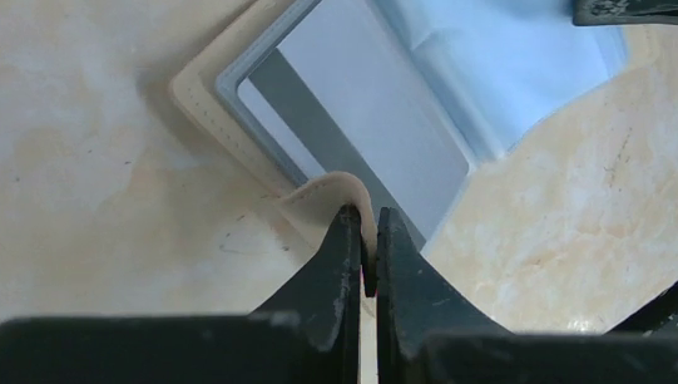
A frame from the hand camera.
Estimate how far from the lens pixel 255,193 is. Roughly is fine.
Roughly 17 cm
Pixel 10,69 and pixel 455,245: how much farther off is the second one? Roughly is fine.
Roughly 9 cm
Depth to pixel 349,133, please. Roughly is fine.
Roughly 17 cm
